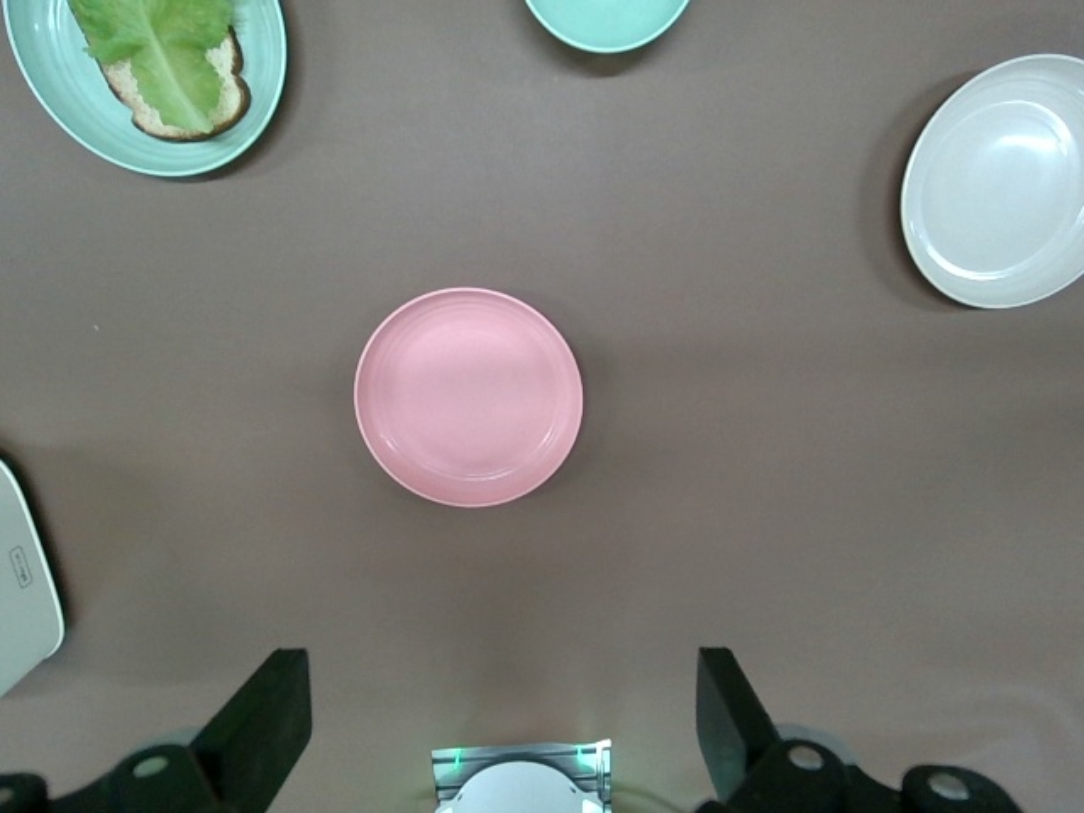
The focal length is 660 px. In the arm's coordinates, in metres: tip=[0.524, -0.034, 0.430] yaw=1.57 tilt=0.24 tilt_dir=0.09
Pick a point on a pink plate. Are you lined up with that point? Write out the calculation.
Pink plate: pixel (468, 397)
Where the gripper would land: (523, 329)
Gap right in the image ≈ -0.052 m
Gap up in the image ≈ -0.061 m
Image right, in the arm's axes = (cos(yaw), sin(yaw)) = (cos(1.57), sin(1.57)) = (0.001, 1.000)
Image up, in the arm's axes = (-sin(yaw), cos(yaw)) = (-1.000, 0.001)
Move = gap right × image right + gap up × image up = -0.052 × (0.001, 1.000) + (-0.061) × (-1.000, 0.001) = (0.061, -0.052) m
Goal = tip + move = (0.524, -0.034) + (0.061, -0.052) = (0.585, -0.086) m
Length of the move = √(0.061² + (-0.052)²) = 0.080 m
Lined up (within 0.02 m)? 0.080 ≥ 0.02, so no
